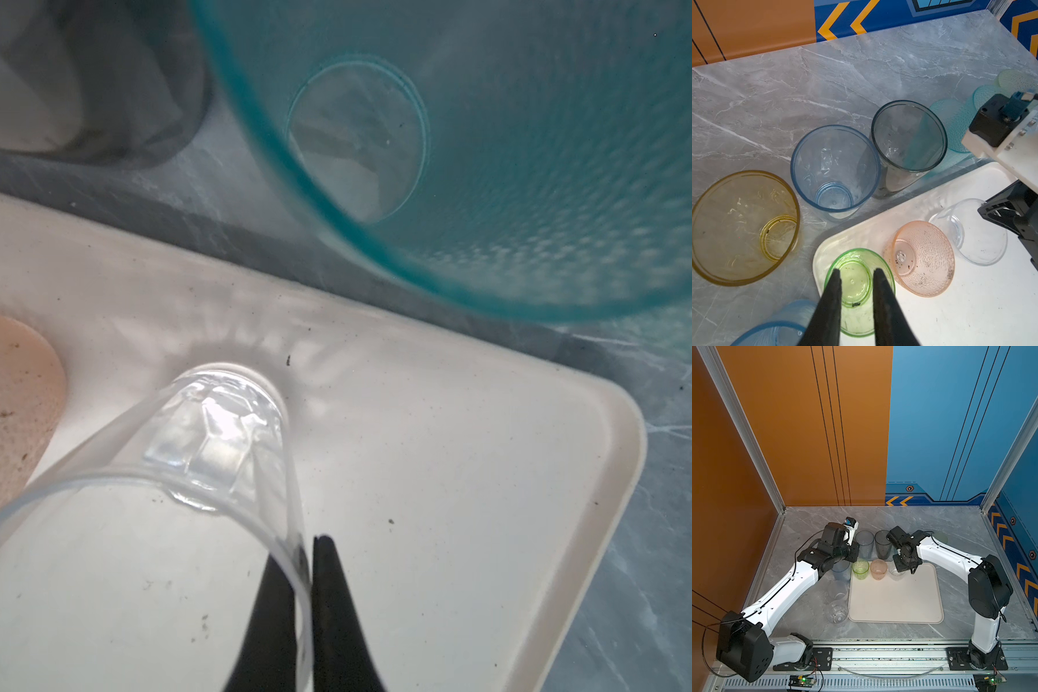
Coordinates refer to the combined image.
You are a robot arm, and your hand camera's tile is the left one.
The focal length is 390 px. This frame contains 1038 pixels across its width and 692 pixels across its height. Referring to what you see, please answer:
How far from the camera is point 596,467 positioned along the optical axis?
0.188 m

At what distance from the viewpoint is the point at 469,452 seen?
177mm

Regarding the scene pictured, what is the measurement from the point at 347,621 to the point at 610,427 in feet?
0.525

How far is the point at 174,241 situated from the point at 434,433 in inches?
5.03

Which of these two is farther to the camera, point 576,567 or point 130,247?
point 576,567

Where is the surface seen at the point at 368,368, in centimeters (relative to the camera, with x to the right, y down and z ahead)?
(0.8, 0.8, 15.9)

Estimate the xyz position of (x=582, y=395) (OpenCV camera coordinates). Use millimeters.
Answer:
(100, 19, 177)

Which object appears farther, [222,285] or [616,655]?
[616,655]

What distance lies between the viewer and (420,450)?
17.2cm

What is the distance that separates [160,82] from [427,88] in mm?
94

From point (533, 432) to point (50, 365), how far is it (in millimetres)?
193

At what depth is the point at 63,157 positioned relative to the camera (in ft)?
0.405

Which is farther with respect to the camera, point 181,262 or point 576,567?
point 576,567

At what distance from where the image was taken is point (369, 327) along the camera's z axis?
155 mm

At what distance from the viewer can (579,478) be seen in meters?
0.189

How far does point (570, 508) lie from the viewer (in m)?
0.193

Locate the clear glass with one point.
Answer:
[213, 432]

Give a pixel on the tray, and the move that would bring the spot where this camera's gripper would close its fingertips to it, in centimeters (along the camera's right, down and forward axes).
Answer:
(461, 479), offset (6.0, 0.7, 8.4)

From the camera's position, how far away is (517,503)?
18.7 centimetres
